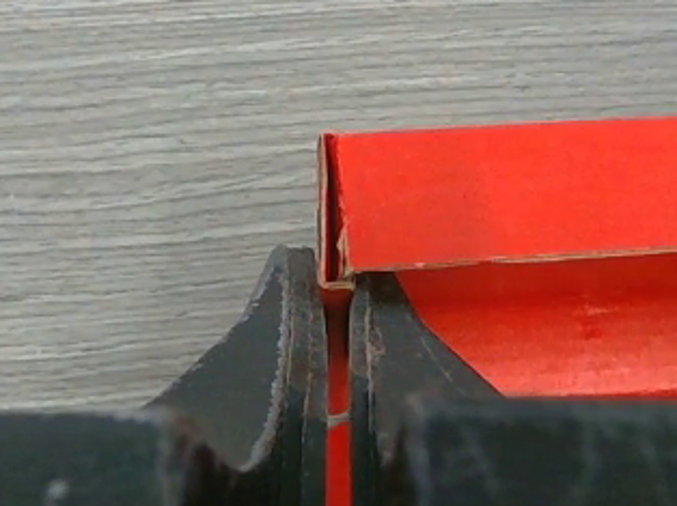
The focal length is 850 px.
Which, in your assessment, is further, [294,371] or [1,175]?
[1,175]

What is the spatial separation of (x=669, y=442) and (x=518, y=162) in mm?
90

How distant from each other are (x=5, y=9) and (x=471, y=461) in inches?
8.62

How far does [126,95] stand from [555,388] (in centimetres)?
12.5

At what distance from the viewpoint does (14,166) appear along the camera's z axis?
20.5cm

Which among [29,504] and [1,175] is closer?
[29,504]

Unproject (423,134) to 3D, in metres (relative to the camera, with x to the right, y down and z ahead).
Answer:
(0.013, -0.017, 0.123)

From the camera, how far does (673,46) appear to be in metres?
0.218

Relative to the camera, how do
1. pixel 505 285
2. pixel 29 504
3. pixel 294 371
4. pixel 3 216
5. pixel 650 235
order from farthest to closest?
1. pixel 3 216
2. pixel 505 285
3. pixel 650 235
4. pixel 294 371
5. pixel 29 504

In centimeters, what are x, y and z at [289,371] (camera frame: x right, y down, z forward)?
(-0.5, 1.3, 9.4)

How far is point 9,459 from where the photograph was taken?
0.112ft

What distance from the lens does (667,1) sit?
22.2 cm

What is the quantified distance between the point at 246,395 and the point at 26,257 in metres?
0.129

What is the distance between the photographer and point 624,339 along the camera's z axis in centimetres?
16.6

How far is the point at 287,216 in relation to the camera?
0.663 feet

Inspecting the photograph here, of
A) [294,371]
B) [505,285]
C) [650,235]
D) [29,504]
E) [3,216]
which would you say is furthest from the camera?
[3,216]

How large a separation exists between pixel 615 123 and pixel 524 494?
0.101m

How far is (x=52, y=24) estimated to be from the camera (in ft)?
0.715

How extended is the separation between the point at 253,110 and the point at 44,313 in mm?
69

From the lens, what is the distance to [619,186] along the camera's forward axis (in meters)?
0.121

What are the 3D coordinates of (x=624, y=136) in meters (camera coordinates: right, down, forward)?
(0.042, -0.017, 0.123)

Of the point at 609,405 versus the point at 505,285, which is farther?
the point at 505,285

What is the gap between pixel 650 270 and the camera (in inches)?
5.86
